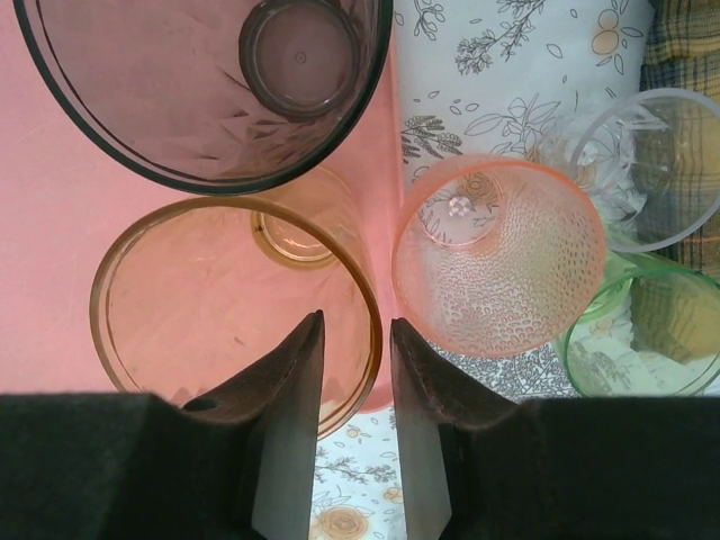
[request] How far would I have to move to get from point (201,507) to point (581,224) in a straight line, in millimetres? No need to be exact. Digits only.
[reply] 160
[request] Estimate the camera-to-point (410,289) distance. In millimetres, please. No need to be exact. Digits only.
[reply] 180
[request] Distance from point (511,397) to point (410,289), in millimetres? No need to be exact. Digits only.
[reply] 164
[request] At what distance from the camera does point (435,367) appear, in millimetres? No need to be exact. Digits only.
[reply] 98
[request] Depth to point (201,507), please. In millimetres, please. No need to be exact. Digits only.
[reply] 46
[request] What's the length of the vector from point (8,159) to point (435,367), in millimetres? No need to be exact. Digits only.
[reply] 278
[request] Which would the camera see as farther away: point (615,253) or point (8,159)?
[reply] point (8,159)
